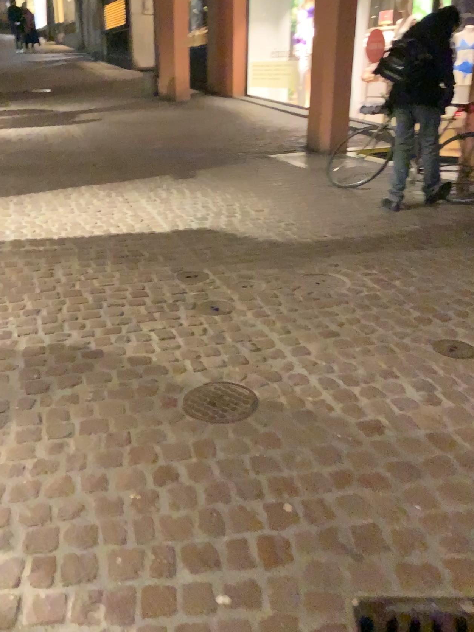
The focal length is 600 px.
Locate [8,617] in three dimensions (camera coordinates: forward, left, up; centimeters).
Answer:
(144, 54, -72)

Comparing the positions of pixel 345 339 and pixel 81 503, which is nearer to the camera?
pixel 81 503

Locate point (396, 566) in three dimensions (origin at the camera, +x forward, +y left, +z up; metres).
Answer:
(1.65, -0.43, -0.67)

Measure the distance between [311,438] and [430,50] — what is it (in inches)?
142

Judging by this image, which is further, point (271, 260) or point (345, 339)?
point (271, 260)

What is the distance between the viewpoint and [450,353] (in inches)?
107

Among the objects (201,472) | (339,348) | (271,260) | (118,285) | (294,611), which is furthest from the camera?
(271,260)

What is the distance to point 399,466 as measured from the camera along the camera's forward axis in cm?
200

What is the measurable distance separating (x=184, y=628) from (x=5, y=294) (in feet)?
7.32

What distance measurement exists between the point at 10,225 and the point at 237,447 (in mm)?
2945

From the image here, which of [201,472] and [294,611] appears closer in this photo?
[294,611]

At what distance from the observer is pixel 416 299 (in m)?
3.26

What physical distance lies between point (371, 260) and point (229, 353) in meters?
1.58

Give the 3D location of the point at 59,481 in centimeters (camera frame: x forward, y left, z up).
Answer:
(187, 55, -51)

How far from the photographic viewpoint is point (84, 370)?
2.48m

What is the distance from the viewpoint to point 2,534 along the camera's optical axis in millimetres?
1671

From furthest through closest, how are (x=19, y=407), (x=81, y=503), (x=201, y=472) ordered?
(x=19, y=407), (x=201, y=472), (x=81, y=503)

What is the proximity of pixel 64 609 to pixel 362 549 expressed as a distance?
2.63ft

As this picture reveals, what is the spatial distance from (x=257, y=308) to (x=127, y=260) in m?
1.05

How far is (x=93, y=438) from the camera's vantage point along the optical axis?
207cm

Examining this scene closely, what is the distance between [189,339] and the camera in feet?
9.11

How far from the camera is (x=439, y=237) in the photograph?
4.30 m

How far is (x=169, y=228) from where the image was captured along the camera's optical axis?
14.3 feet
